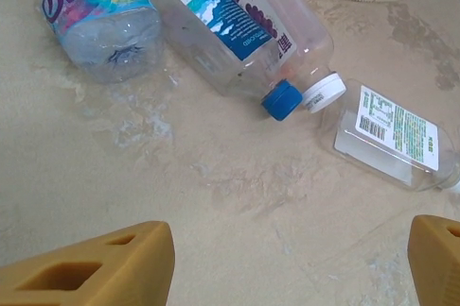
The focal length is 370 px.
The left gripper takes the white cap at column 329, row 88 and the right gripper takes the blue-capped bottle at column 207, row 28, both held across their width. Which gripper is opened further, right arm or left arm?
Answer:
right arm
Would the gripper need to open less wide for the white cap at column 329, row 88 than for the blue-capped bottle at column 207, row 28?
Answer:
yes
Supposing the image were spun a quarter turn twice, would the blue-capped bottle at column 207, row 28 lie to the right or left of the white cap at column 329, row 88?
Answer:
right
Reading this image like a line of English text, which would you reach first, the blue-capped bottle at column 207, row 28 or the white cap at column 329, row 88?
Answer:
the blue-capped bottle
